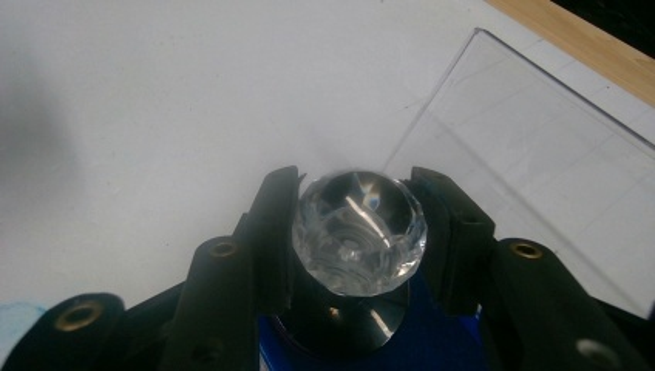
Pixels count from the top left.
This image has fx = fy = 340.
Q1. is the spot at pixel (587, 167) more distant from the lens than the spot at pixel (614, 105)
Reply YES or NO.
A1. NO.

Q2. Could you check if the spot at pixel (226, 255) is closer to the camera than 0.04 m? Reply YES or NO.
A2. NO.

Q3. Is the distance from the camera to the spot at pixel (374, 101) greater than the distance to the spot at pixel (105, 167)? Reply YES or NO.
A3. YES.

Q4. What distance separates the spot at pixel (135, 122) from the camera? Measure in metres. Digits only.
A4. 0.203

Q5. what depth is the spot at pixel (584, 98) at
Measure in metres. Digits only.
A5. 0.237

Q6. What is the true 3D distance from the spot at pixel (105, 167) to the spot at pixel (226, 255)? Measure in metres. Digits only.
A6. 0.155

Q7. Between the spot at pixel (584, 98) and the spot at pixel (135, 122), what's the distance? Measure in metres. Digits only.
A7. 0.304

